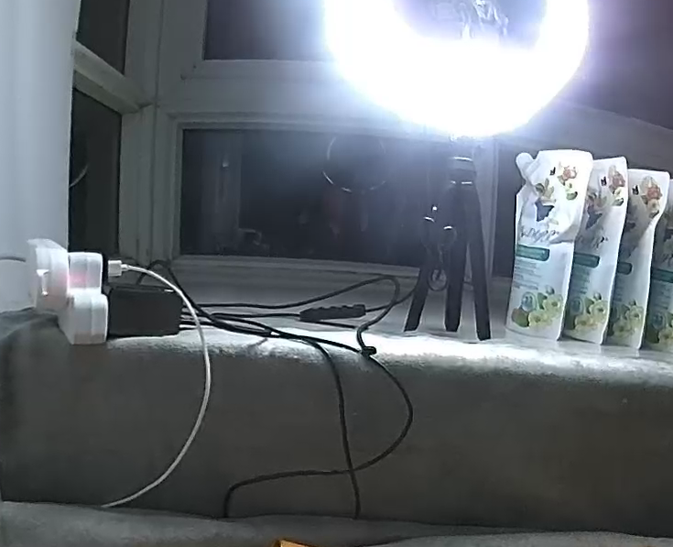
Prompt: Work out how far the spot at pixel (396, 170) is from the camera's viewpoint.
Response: About 1.224 m.

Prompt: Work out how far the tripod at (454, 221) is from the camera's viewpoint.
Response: About 0.518 m.

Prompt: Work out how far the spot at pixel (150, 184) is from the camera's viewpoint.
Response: About 1.122 m.

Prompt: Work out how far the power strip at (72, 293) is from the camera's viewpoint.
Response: About 0.415 m.

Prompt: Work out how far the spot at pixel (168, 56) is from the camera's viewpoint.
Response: About 1.117 m.

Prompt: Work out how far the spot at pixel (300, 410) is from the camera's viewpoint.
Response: About 0.434 m.

